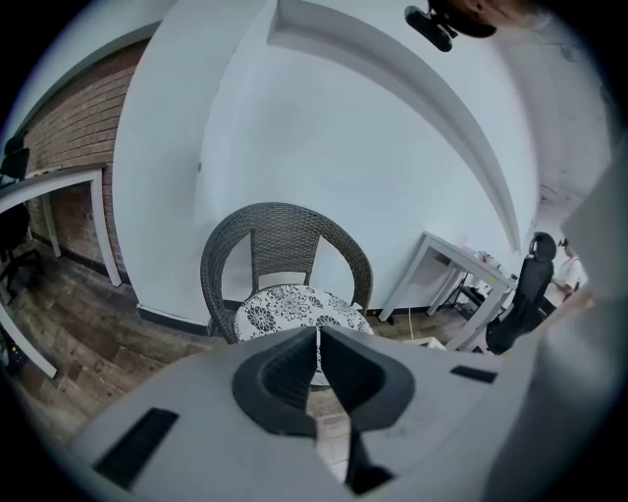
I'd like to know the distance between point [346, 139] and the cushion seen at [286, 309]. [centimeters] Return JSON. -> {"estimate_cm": 69.7}
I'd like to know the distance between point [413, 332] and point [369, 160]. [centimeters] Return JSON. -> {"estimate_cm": 134.3}
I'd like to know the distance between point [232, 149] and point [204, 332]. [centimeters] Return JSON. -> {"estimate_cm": 83.6}
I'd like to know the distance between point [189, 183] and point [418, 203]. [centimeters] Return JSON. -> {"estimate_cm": 103.5}
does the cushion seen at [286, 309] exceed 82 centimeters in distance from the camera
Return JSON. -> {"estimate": false}
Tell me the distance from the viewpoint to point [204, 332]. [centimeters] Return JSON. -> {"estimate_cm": 57.9}
